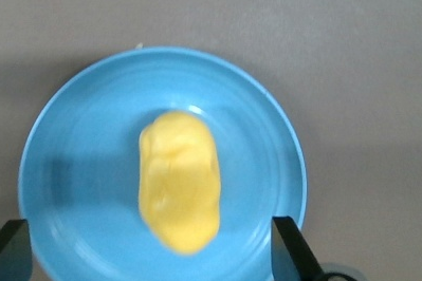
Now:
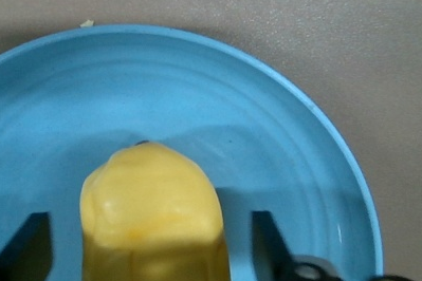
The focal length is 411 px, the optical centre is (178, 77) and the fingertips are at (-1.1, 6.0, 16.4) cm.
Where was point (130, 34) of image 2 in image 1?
[164, 52]
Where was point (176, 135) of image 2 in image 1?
[190, 111]
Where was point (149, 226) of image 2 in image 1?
[179, 149]
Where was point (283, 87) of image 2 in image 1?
[251, 83]
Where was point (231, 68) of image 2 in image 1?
[222, 72]
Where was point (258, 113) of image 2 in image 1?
[238, 99]
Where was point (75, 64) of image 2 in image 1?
[133, 71]
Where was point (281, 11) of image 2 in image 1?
[252, 39]
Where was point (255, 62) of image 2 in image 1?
[235, 69]
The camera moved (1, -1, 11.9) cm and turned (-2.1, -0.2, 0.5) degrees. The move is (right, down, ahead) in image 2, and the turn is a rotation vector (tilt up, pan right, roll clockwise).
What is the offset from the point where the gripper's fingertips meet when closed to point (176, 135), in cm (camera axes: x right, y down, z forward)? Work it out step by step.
In image 1: (190, 111)
Lens distortion: small
Corrected for the turn = (190, 111) rotated by (2.1, 0.2, -0.5) degrees = (192, 96)
Disparity in y = 96 - 135 = -39 px
Pixels from centre = 96 - 77 = 19 px
Depth = (focal length * move down - pixels from centre * move ahead) / disparity = (411 * (-1) - 19 * 11.9) / (-39) = (-411 - 226.1) / (-39) = -637.1 / (-39) = 16.3 cm
Right of the camera = (x - centre x) * depth / focal length = (176 - 178) * 16.3 / 411 = -0.1 cm
Down from the camera = (y - centre y) * depth / focal length = (135 - 77) * 16.3 / 411 = 2.3 cm
Offset = (right, down, depth) - fingertips = (-0.1, 2.3, 16.3) - (-1.1, 6.0, 16.4) = (1.0, -3.7, -0.1) cm
Between the fingers? no
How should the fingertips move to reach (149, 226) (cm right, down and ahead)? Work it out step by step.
In image 1: (179, 149)
Lens distortion: small
Corrected for the turn = (179, 149) rotated by (2.1, 0.2, -0.5) degrees = (181, 134)
Disparity in y = 134 - 226 = -92 px
Pixels from centre = 134 - 77 = 57 px
Depth = (focal length * move down - pixels from centre * move ahead) / disparity = (411 * (-1) - 57 * 11.9) / (-92) = (-411 - 678.3) / (-92) = -1089.3 / (-92) = 11.8 cm
Right of the camera = (x - centre x) * depth / focal length = (149 - 178) * 11.8 / 411 = -0.8 cm
Down from the camera = (y - centre y) * depth / focal length = (226 - 77) * 11.8 / 411 = 4.3 cm
Offset = (right, down, depth) - fingertips = (-0.8, 4.3, 11.8) - (-1.1, 6.0, 16.4) = (0.3, -1.7, -4.6) cm
Between the fingers? no
